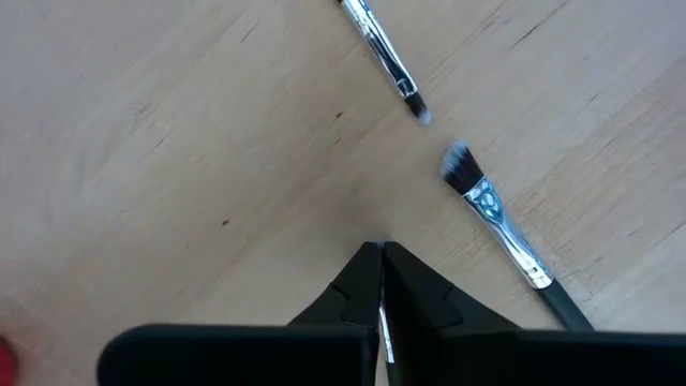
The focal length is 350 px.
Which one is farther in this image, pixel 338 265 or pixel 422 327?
pixel 338 265

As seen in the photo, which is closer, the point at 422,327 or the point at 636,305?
the point at 422,327

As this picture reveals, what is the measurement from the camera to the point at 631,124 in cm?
8.1

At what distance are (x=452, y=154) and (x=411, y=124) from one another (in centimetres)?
1.2

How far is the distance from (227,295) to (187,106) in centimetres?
5.0

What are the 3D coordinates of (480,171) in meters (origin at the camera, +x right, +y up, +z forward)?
(0.032, 0.006, 0.082)

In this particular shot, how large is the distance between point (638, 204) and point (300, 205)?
0.272 feet

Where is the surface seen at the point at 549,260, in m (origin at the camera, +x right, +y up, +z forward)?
(0.051, -0.016, 0.086)

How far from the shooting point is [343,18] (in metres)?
0.077

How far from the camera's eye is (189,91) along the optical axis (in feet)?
0.265

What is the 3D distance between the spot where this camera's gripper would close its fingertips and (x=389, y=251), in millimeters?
18

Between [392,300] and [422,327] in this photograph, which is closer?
[422,327]

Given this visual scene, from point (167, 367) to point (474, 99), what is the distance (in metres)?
0.076

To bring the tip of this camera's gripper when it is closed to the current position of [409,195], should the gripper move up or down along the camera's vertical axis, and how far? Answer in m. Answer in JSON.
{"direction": "up", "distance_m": 0.019}

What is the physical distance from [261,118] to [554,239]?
0.254ft

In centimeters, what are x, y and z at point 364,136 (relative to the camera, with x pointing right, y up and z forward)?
(0.4, 1.4, 8.0)

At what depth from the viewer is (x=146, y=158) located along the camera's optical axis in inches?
3.33

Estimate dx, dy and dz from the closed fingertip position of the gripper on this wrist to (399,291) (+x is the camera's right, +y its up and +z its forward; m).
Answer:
(0.002, -0.003, -0.030)

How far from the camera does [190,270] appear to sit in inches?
3.63

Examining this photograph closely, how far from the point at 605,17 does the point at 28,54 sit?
0.131m

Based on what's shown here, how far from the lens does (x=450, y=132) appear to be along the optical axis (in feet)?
0.263

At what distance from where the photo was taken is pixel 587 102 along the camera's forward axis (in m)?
0.080

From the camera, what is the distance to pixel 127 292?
94 mm

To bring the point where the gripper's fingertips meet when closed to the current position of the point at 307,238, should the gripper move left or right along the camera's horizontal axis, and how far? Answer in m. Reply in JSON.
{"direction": "left", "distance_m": 0.020}

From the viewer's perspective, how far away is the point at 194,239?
9.0cm
